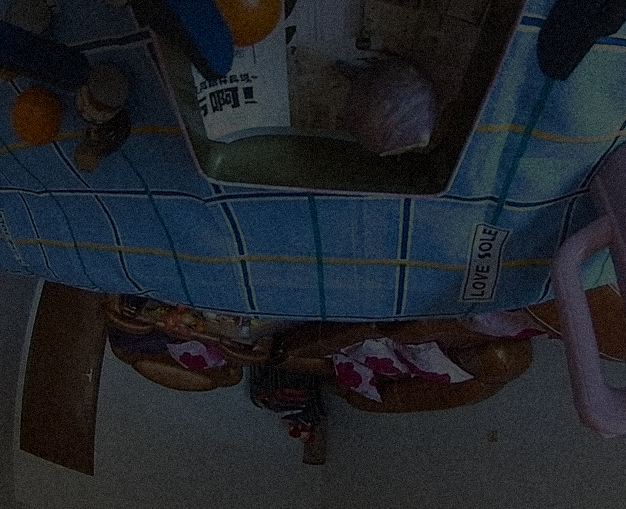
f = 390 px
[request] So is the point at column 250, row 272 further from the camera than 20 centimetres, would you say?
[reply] Yes.
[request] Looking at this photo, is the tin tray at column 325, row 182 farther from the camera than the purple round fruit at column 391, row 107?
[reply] Yes.
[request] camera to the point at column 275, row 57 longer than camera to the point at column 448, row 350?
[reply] No.
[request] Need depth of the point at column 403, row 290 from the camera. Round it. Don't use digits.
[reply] Thirty-seven centimetres.
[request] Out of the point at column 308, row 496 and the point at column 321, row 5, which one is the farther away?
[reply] The point at column 308, row 496.
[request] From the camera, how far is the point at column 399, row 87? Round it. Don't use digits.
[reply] Seventeen centimetres.
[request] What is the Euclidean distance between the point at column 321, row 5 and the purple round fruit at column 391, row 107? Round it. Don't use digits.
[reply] Six centimetres.
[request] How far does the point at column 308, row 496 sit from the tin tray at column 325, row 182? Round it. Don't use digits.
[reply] Four hundred eighty-one centimetres.
